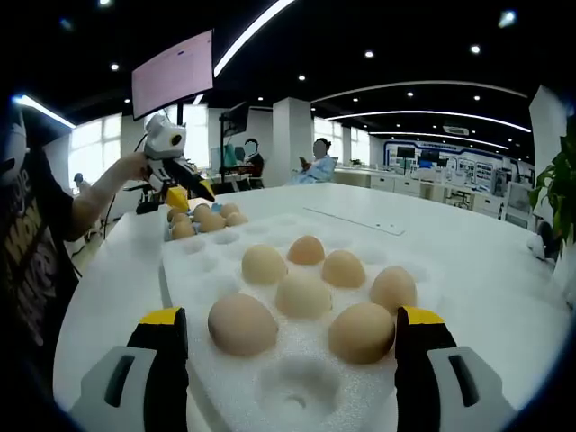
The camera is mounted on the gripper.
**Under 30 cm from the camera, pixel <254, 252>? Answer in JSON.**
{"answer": true}

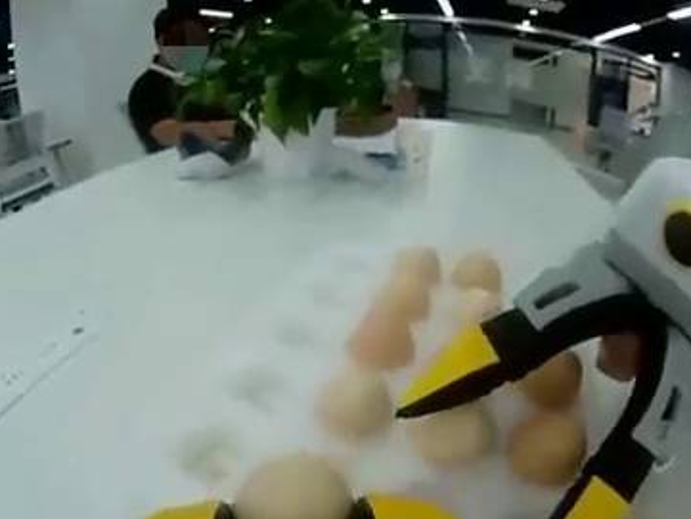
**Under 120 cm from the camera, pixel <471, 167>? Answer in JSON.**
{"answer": true}

